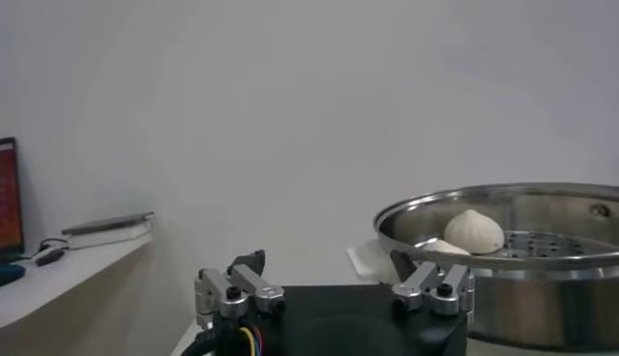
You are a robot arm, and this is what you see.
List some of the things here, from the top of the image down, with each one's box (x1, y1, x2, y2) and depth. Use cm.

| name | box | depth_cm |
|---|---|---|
| computer monitor | [0, 137, 24, 257] | 62.9 |
| stainless steel steamer pot | [374, 183, 619, 351] | 22.3 |
| white steamed bun | [444, 209, 504, 253] | 42.6 |
| dark gray flat device | [62, 212, 154, 236] | 60.9 |
| white steamed bun | [423, 240, 470, 255] | 36.8 |

